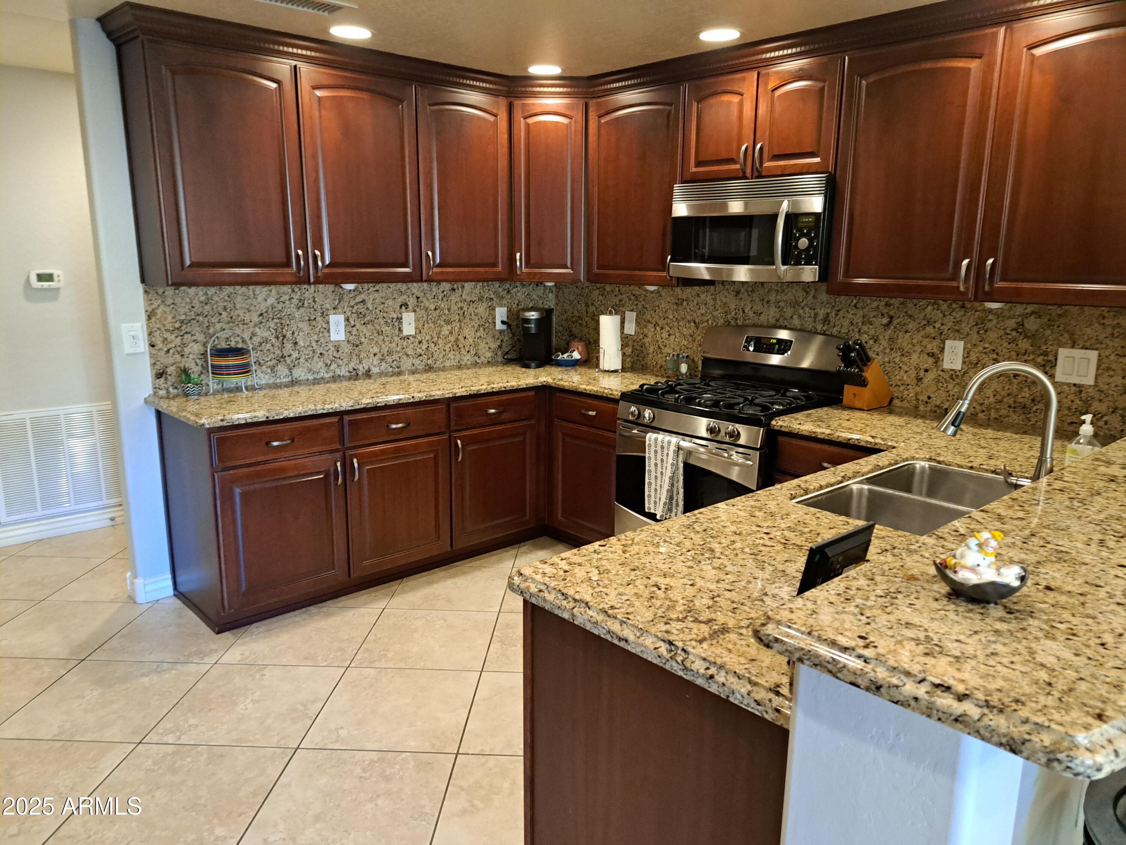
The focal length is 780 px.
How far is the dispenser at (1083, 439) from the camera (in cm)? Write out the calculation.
Edge pixels: (1091, 414), (1066, 464)
Actual span ≈ 15.5 cm
Span in the image = √((1091 - 1066)² + (464 - 414)²) = 56 px
Distance = focal length · actual span / span in the image = 780 · 15.5 / 56 = 215.9 cm
